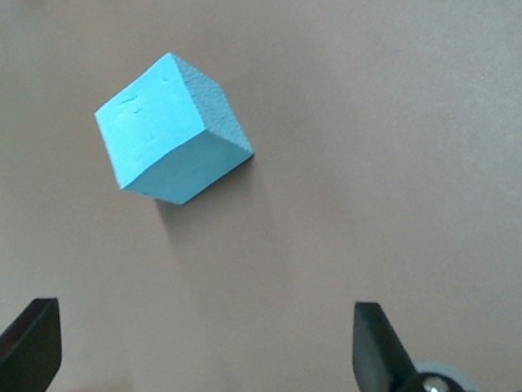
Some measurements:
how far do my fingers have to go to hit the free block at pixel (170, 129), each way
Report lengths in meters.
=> 0.029 m left; 0.047 m up; 0.122 m forward
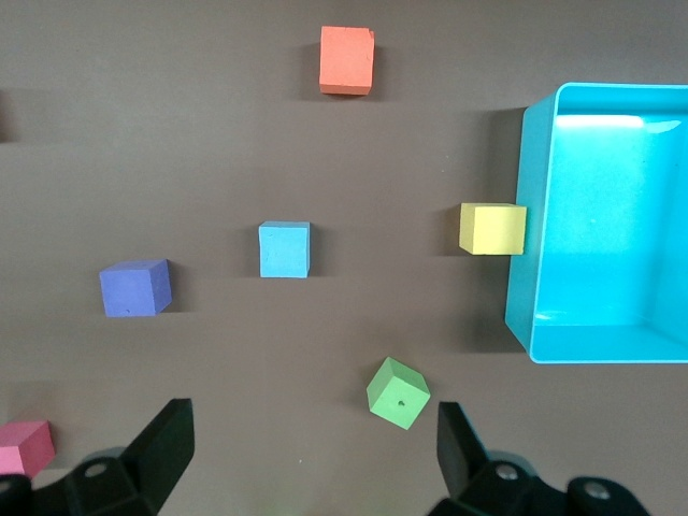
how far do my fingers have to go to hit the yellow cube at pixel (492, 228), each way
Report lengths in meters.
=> 0.193 m right; 0.058 m up; 0.352 m forward
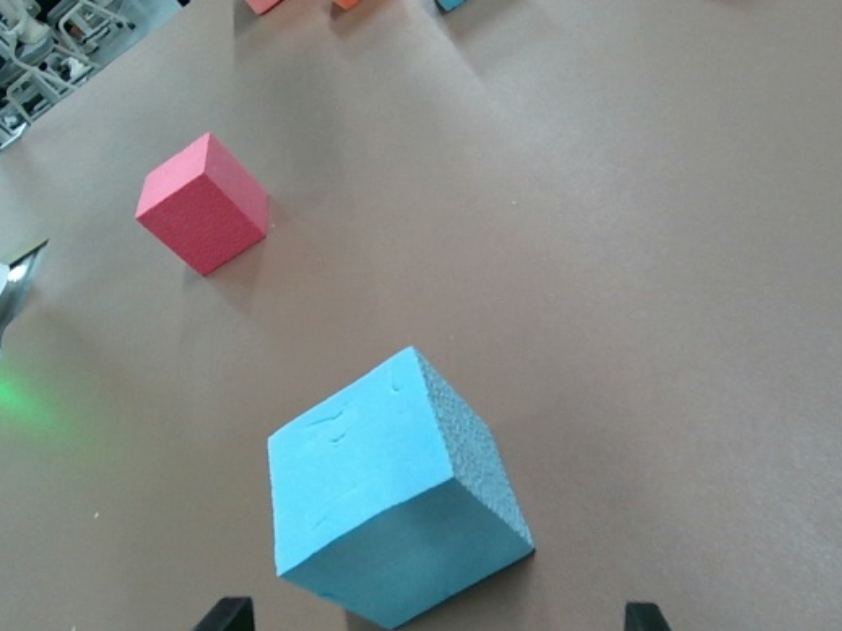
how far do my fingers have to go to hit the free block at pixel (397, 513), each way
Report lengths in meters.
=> 0.015 m left; 0.020 m up; 0.022 m forward
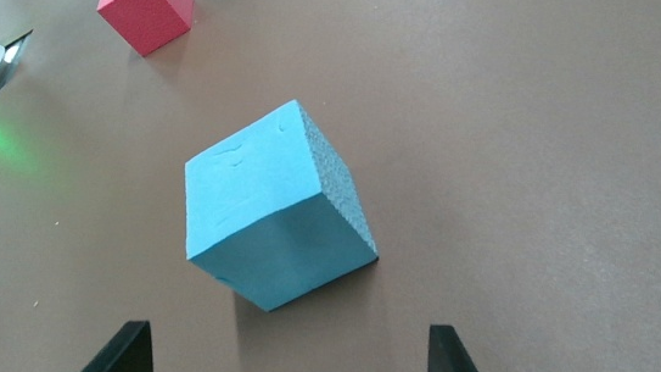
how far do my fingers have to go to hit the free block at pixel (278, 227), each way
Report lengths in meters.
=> 0.008 m left; 0.031 m up; 0.029 m forward
